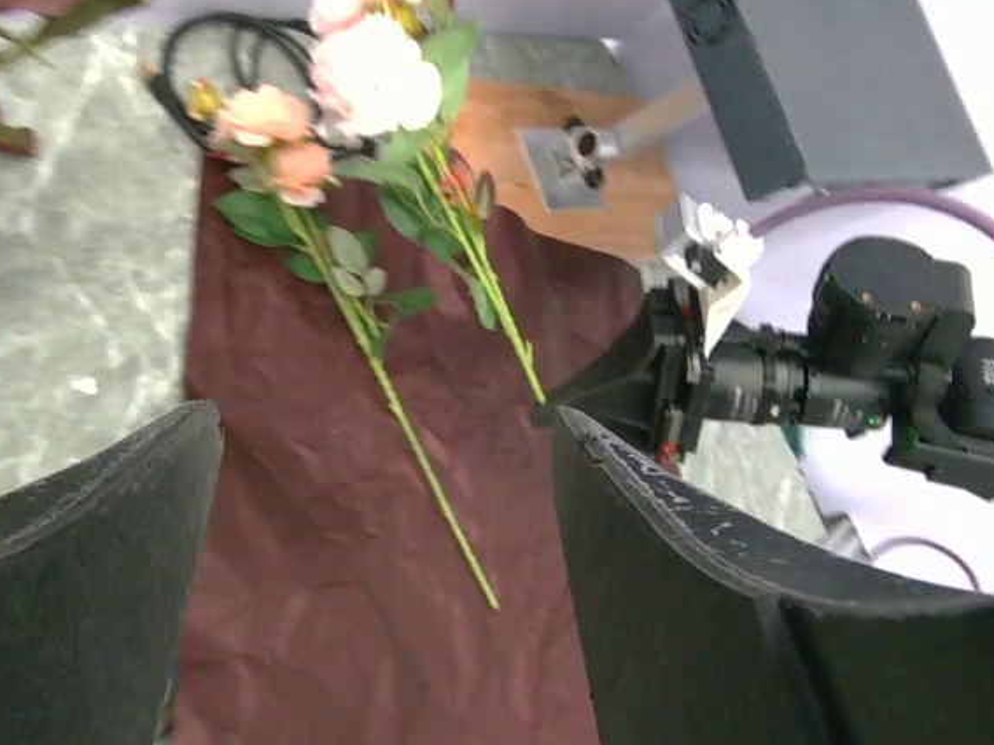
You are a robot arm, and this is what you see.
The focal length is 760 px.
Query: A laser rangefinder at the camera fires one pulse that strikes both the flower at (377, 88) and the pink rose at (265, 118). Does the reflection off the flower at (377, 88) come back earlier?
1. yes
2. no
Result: 1
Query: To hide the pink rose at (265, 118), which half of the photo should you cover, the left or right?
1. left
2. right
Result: 1
